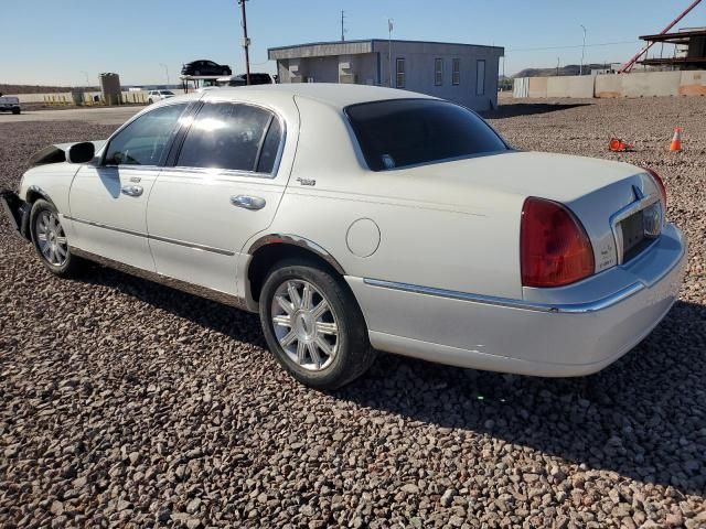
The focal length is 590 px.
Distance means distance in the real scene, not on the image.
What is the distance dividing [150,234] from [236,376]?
3.97ft

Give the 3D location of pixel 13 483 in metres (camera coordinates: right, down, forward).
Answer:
(-1.53, 0.99, 2.66)

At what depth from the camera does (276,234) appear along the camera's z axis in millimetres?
3189

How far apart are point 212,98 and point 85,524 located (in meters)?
2.63

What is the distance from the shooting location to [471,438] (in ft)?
9.42

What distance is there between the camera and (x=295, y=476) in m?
2.64

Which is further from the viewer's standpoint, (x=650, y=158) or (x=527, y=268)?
(x=650, y=158)

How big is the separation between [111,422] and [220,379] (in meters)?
0.65

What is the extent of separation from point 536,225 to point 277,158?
156 centimetres

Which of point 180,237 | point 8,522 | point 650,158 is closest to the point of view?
point 8,522

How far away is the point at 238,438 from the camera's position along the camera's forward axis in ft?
9.62

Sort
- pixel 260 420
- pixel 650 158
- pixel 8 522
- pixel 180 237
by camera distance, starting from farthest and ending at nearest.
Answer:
pixel 650 158 → pixel 180 237 → pixel 260 420 → pixel 8 522

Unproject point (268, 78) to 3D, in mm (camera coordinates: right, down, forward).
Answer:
(-4933, -10866, 34375)

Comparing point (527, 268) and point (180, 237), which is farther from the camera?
point (180, 237)

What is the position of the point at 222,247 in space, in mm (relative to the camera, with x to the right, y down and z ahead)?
(-785, -103, 3533)

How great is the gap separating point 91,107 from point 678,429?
59068 millimetres

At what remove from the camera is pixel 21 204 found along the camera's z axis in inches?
229

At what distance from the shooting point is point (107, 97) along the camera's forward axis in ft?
190

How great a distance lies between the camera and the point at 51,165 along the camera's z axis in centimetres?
518

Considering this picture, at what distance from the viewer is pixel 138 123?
4.39 metres

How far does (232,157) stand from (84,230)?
183 centimetres

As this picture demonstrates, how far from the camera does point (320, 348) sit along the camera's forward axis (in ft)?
10.8
